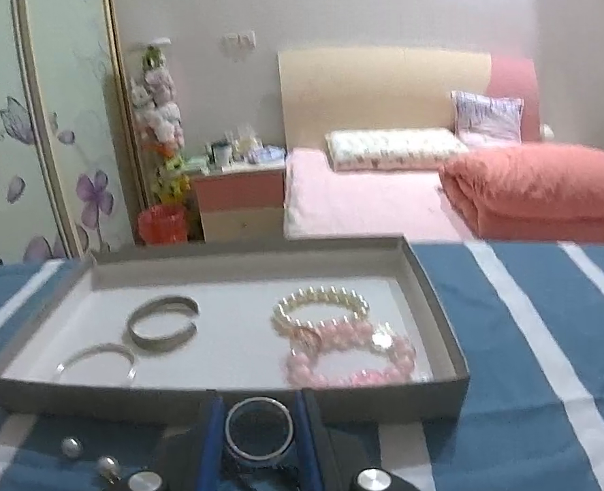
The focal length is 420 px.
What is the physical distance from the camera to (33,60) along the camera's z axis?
48.39 inches

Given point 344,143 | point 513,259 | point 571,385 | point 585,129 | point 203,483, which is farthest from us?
point 585,129

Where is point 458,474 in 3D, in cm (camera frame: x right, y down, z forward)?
(8.7, 11.8, 18.7)

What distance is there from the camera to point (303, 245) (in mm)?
400

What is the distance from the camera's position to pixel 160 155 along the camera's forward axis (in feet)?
6.88

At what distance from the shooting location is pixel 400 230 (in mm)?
1251

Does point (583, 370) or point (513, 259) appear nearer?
point (583, 370)

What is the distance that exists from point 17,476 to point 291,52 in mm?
2172

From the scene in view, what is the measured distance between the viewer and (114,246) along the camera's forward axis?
1.96 m

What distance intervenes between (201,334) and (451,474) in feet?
0.69

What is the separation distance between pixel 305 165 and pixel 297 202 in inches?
18.91

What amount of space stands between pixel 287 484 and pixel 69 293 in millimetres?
282

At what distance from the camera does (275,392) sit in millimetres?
208

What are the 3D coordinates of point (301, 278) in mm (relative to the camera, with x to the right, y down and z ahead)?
(-1, 31, 389)

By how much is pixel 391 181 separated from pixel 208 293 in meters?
1.42

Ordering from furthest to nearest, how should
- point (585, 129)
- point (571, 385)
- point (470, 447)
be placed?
point (585, 129), point (571, 385), point (470, 447)

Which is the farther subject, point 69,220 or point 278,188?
point 278,188

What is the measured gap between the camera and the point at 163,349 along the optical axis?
0.30 metres

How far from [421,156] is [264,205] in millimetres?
779

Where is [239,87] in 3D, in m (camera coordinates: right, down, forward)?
(-0.318, -0.859, 2.131)

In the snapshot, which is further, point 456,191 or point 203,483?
point 456,191

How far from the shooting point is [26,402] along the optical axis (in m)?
0.23

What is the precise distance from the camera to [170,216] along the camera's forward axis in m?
2.05
